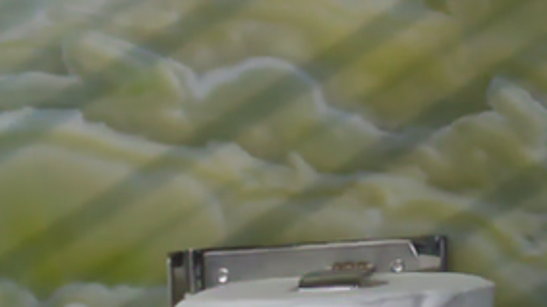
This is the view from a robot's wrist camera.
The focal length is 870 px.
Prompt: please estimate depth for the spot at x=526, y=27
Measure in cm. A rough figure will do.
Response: 32 cm.

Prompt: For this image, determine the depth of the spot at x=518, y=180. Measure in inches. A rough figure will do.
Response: 13 in.

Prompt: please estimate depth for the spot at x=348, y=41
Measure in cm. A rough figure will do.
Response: 33 cm.

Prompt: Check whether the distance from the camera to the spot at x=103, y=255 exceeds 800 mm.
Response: No.

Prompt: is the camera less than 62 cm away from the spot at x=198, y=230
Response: Yes.

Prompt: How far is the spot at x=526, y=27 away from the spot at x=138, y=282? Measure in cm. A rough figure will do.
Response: 17 cm.

